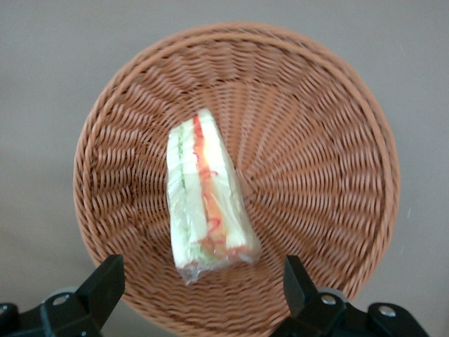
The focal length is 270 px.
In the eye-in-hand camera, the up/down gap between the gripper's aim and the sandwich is 29 millimetres up.
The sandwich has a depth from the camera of 186 millimetres.
